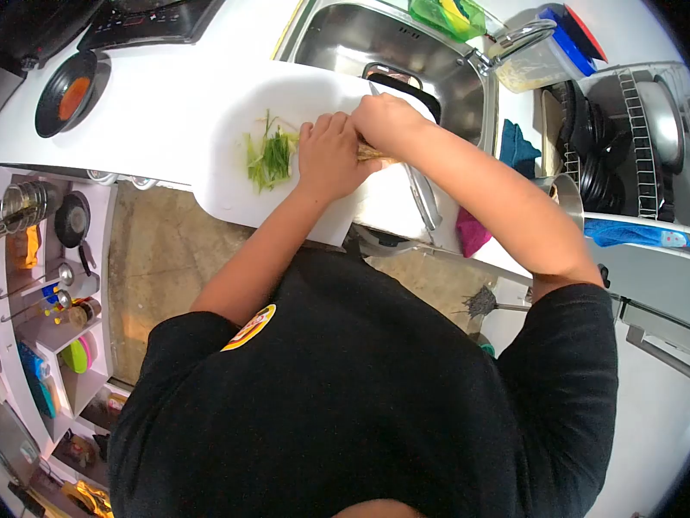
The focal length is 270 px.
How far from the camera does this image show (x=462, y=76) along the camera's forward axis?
0.51 meters

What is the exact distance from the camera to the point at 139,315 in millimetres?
1063

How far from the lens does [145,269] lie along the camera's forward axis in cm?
97.6

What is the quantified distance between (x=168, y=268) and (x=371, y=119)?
110.8 centimetres

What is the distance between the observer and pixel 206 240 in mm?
1039

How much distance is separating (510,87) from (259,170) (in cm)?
60.4

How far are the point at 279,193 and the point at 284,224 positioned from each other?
3.82 inches

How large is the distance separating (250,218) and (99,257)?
3.973 feet

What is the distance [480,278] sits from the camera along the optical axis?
5.310 feet

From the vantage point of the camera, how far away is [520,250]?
0.21 meters

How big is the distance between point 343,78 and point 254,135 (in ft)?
0.57

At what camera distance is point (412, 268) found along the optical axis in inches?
54.72

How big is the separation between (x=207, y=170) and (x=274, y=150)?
0.329 ft

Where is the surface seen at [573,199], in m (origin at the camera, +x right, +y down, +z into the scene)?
(0.513, -0.133, 0.413)

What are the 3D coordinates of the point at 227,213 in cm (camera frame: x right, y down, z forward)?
(-16.2, -6.3, 33.6)

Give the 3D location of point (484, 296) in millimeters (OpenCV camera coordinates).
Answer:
(917, 246, 1556)

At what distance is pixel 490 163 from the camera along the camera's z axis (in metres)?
0.21

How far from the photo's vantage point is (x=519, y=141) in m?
0.46
